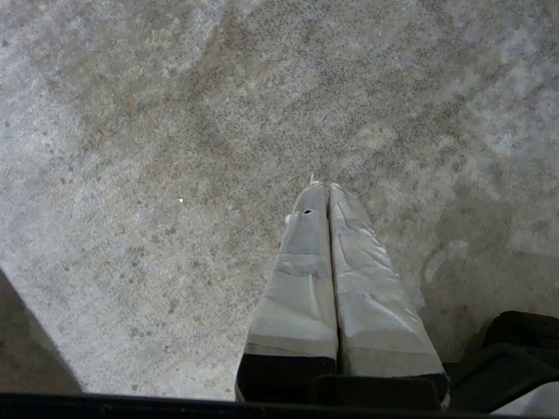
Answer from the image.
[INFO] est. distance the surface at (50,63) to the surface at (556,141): 28.4 inches.
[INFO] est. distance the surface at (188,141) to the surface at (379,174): 10.7 inches.
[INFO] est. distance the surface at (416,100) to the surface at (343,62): 4.5 inches.
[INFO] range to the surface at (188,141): 21.0 inches.
